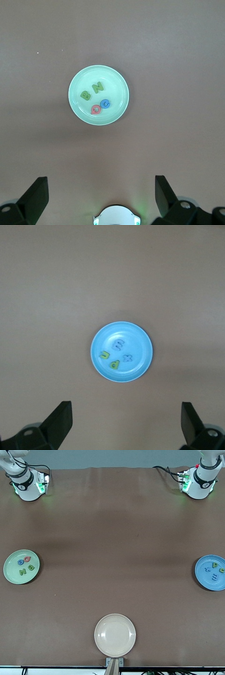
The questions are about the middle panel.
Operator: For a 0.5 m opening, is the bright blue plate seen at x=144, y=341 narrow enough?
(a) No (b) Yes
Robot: b
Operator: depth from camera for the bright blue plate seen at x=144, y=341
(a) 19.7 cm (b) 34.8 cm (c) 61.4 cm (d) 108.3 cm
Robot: c
